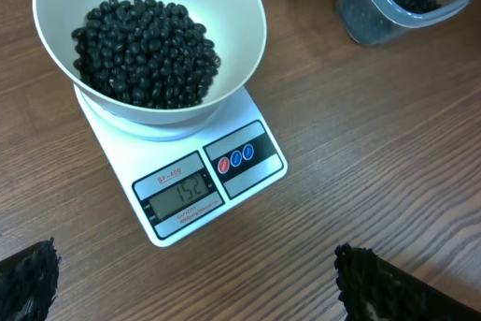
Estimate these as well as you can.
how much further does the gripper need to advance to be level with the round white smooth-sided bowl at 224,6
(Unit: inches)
~9.3 in
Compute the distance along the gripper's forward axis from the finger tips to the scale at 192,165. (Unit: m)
~0.172 m
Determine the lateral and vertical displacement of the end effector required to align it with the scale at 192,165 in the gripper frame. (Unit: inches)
0.5 in left and 2.3 in down
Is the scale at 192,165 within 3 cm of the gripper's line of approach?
No
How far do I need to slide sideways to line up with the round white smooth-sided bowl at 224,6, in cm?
1.7 cm right
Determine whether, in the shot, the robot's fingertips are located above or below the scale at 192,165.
Below
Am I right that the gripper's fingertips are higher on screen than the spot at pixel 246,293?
Yes
